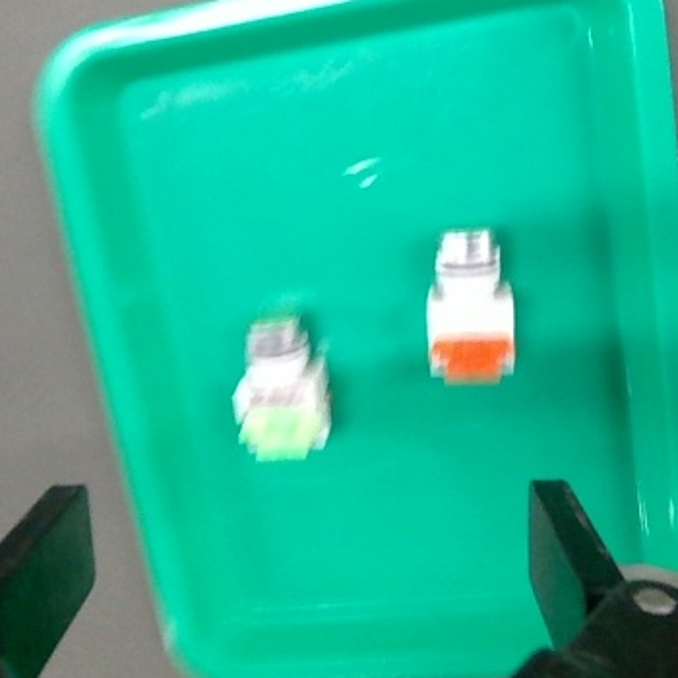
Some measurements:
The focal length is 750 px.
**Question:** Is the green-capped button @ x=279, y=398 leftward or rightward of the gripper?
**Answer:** Left.

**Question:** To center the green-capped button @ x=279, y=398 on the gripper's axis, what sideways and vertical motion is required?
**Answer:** Left by 0.027 meters, then down by 0.021 meters.

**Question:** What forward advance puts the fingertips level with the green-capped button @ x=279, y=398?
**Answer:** 0.176 meters.

